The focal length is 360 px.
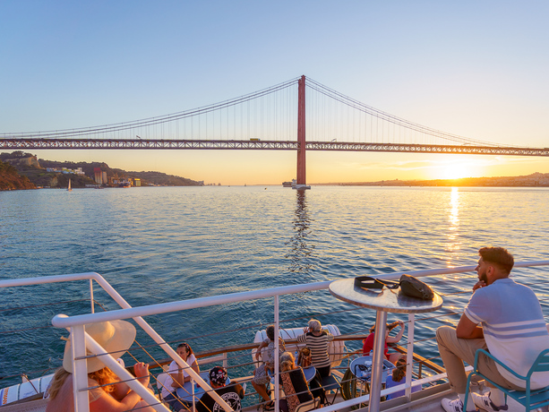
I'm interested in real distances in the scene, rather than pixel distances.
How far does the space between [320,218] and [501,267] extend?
2803 cm

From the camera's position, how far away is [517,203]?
152 ft

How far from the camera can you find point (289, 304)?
9.53 meters

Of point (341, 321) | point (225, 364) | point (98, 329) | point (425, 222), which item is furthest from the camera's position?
point (425, 222)

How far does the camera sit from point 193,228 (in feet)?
80.4

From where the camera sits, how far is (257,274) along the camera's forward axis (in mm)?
12642

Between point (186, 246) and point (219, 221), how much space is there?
35.7 ft

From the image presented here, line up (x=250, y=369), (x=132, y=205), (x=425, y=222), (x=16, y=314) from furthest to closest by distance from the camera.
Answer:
(x=132, y=205), (x=425, y=222), (x=16, y=314), (x=250, y=369)

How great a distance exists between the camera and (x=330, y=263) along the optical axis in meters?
13.8

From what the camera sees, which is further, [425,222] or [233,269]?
[425,222]

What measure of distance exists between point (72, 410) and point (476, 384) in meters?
2.47

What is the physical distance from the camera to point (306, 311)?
29.0 ft

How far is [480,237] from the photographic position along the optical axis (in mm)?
19580

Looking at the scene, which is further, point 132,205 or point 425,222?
point 132,205

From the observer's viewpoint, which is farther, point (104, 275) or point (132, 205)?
point (132, 205)

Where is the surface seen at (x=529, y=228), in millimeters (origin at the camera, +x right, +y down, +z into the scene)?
(16833, 1517, 22485)

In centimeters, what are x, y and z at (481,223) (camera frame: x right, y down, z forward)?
(1574, 134, 2615)

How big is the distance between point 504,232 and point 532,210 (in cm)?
1869

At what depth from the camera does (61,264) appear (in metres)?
14.3

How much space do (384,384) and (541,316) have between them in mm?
2140

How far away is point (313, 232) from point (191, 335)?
51.1ft

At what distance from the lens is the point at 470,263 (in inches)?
516

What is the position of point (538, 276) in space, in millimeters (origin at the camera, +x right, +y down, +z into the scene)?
(8635, 2303, 11092)
